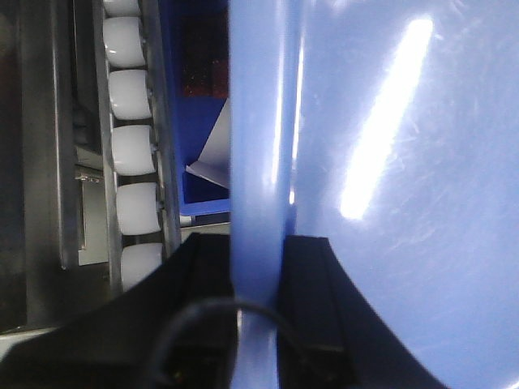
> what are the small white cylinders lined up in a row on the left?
They look like rollers set in a metal track.
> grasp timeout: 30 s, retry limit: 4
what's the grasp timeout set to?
The grasp timeout is 30 s.
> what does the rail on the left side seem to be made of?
metal
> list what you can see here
A big shiny pale blue object, a row of white rollers in a metal rail, a darker blue surface behind, and dark gripper fingers.
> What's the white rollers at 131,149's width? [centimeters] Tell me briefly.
Probably around 2.5 centimeters.
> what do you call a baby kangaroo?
a joey
